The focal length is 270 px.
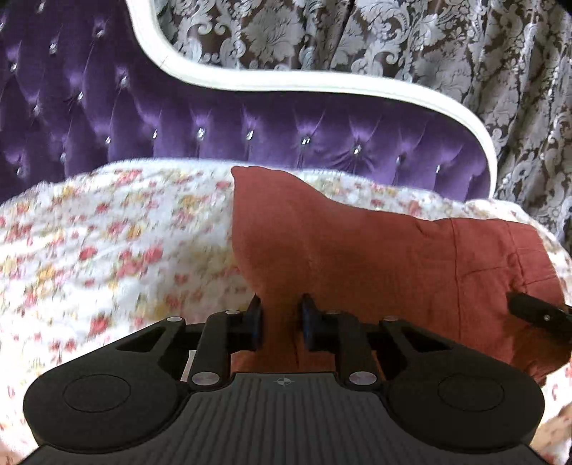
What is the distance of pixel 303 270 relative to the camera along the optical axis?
146 mm

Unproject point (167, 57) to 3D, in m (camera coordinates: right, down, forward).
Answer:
(-0.226, -0.352, 0.393)

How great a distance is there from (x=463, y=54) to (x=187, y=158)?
0.623 metres

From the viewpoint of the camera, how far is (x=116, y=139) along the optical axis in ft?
1.385

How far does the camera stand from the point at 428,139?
449 millimetres

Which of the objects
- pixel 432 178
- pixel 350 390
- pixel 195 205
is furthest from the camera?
pixel 432 178

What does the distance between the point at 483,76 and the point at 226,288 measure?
770mm

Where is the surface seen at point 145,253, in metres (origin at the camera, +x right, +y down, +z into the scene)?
(-0.159, 0.017, 0.276)

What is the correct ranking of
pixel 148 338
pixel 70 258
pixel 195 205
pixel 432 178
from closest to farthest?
pixel 148 338 < pixel 70 258 < pixel 195 205 < pixel 432 178

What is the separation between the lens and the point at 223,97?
43.4 centimetres

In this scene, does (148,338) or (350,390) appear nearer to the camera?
(350,390)

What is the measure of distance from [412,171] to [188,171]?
42.8cm

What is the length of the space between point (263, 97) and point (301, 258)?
0.393 meters

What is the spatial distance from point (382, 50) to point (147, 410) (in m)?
0.572

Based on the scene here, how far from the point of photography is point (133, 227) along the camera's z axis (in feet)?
1.006

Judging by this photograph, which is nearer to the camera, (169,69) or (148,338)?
(148,338)

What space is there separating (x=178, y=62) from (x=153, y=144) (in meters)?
0.173

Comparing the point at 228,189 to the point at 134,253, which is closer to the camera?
the point at 134,253

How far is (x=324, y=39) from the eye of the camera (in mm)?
398

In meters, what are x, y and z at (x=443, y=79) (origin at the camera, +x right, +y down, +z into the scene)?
(0.340, -0.338, 0.416)

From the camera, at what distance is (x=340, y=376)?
6.1 centimetres

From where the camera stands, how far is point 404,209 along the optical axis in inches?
16.89

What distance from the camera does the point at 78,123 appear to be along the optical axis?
371 millimetres
